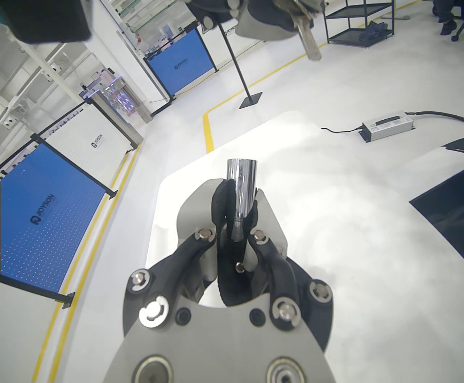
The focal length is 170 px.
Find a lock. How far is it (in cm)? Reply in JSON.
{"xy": [242, 189], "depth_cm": 10.6}
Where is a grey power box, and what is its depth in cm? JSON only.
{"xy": [388, 124], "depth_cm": 101.9}
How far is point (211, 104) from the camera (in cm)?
307.0
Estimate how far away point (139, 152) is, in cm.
341.8
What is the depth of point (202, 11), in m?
0.113
